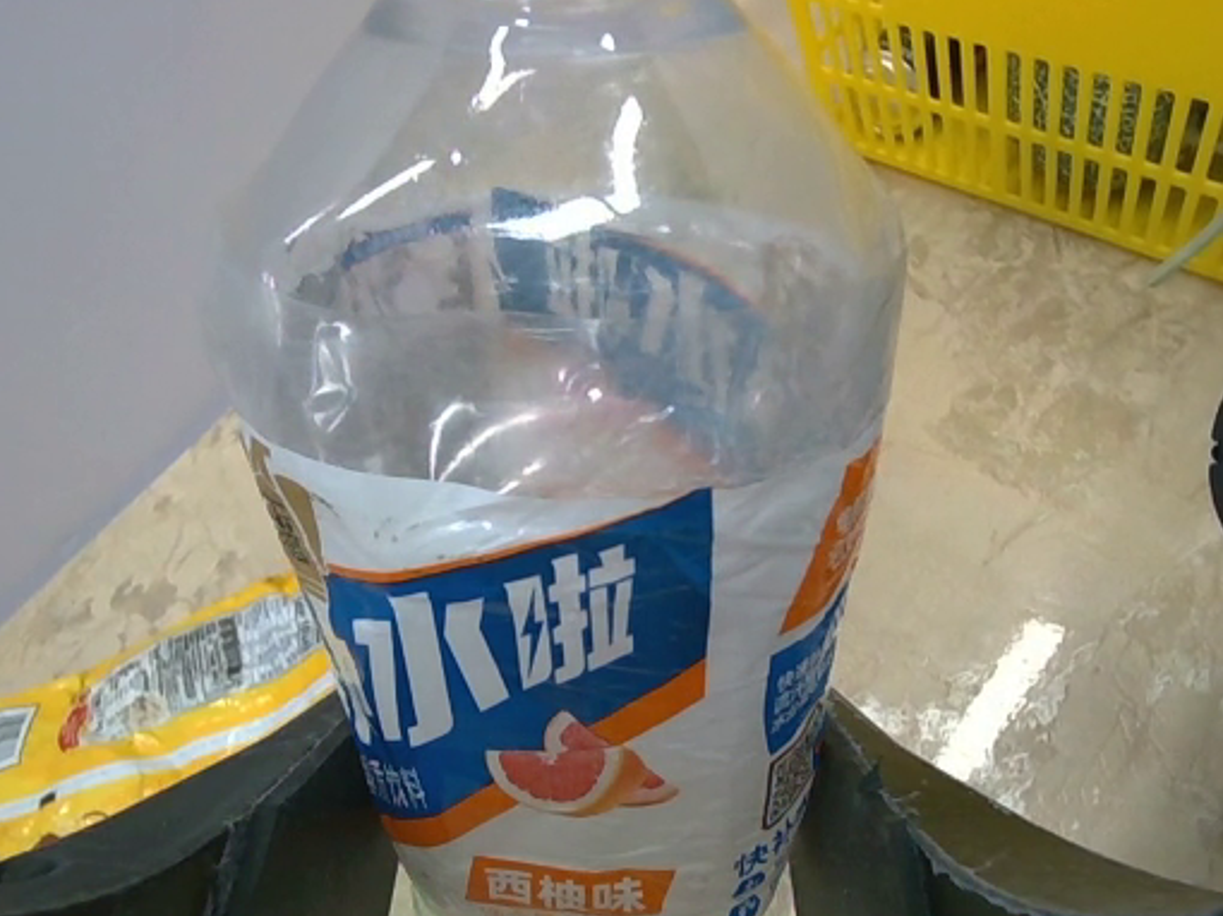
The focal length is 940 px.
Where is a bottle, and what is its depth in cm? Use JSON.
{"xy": [550, 447], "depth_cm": 7.8}
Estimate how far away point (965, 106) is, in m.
0.492
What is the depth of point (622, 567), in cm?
7.8
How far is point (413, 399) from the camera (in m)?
0.083
